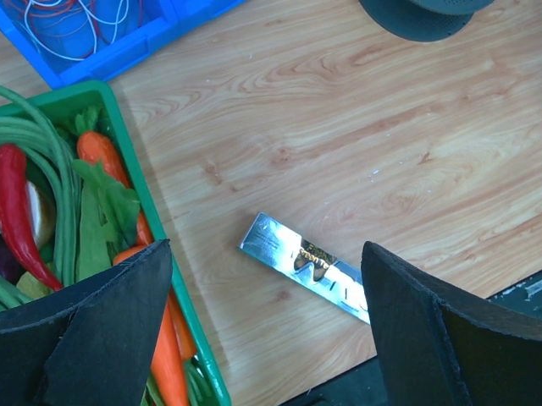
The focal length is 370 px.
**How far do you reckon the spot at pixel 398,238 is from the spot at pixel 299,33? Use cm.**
29.8

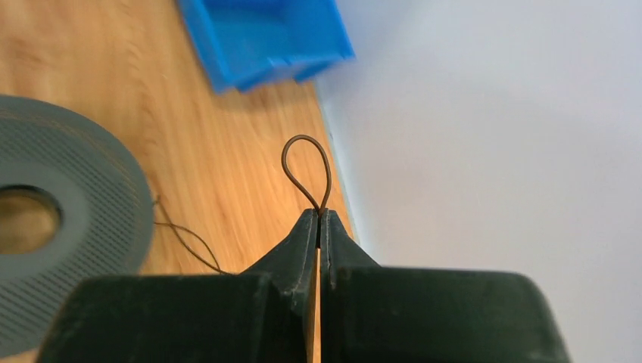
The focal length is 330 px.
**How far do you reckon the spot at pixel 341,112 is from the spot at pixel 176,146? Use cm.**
33.2

